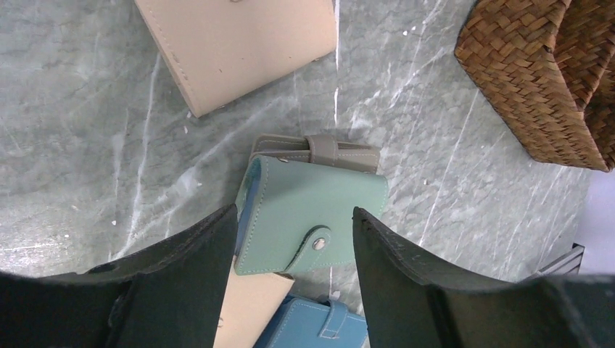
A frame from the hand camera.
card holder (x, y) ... column 312, row 211
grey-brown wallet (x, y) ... column 319, row 148
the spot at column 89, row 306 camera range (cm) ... 5
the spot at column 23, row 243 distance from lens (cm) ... 16
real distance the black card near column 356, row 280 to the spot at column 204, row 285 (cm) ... not in frame
